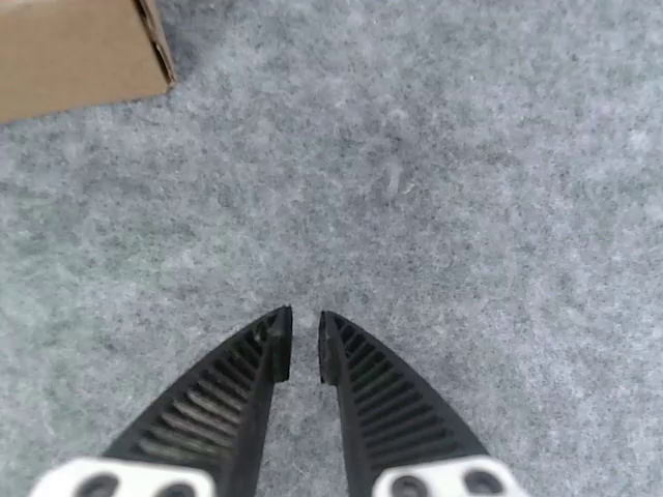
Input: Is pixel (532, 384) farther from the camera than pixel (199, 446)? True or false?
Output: True.
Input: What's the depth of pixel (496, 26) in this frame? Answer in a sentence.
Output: From where the picture was taken, pixel (496, 26) is about 8.6 inches away.
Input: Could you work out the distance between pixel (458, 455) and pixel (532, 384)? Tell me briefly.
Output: Straight-line distance, pixel (458, 455) to pixel (532, 384): 5.6 inches.
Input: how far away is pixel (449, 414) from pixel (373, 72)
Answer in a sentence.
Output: Taking depth into account, pixel (373, 72) and pixel (449, 414) are 6.4 inches apart.
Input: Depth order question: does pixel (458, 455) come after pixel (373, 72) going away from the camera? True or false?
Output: False.
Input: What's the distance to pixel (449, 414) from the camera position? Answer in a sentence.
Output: Along the camera's viewing axis, pixel (449, 414) is 3.7 inches out.
